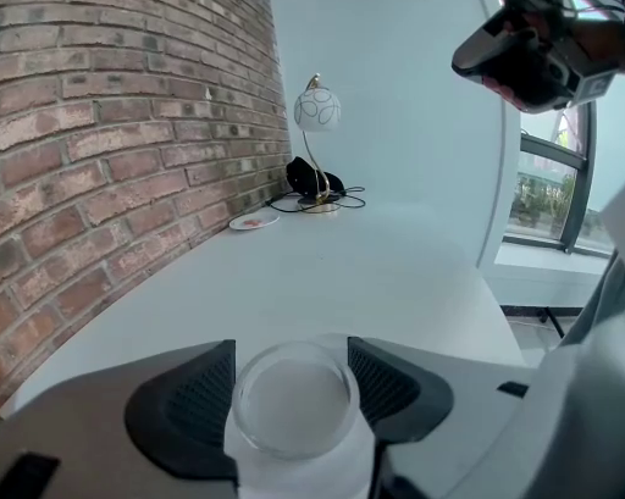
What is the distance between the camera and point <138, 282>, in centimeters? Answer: Point <138, 282> sits 28.2 cm from the camera.
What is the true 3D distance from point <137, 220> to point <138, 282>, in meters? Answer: Taking depth into account, point <137, 220> and point <138, 282> are 0.129 m apart.
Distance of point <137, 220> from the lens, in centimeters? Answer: From where the picture was taken, point <137, 220> is about 27.4 cm away.
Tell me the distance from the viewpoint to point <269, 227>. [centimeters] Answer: Along the camera's viewing axis, point <269, 227> is 49.8 cm out.
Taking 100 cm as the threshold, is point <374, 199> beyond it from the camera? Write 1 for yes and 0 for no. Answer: 0
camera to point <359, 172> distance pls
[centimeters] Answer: In this image, the depth of point <359, 172> is roughly 85.7 cm.
